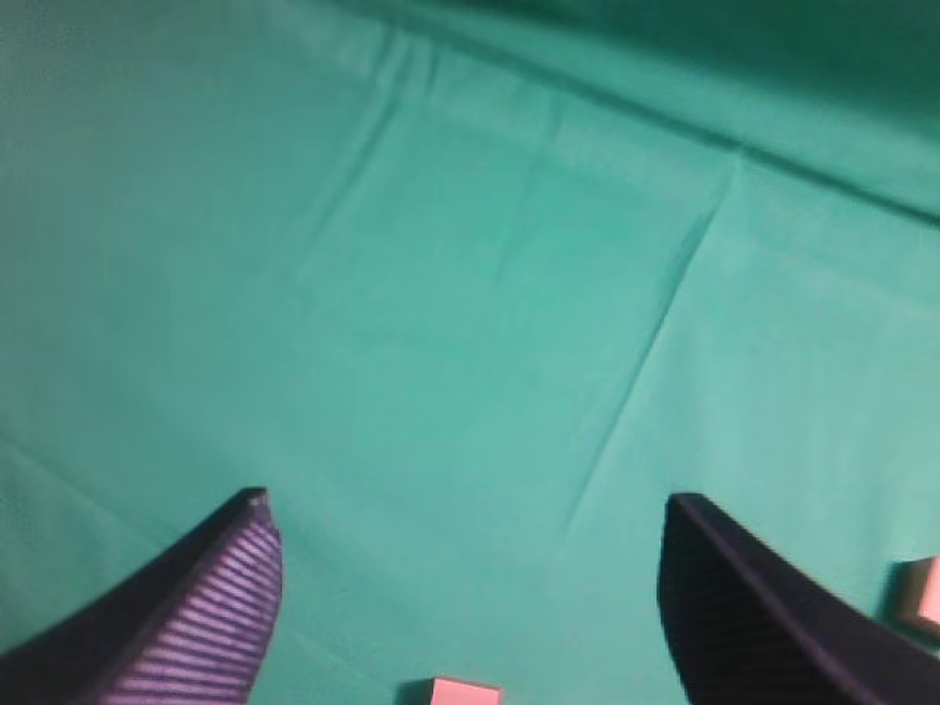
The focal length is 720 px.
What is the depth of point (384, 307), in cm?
47.0
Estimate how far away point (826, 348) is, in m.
0.425
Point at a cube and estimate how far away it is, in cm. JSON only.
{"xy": [915, 613], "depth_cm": 35.1}
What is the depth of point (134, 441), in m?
0.450
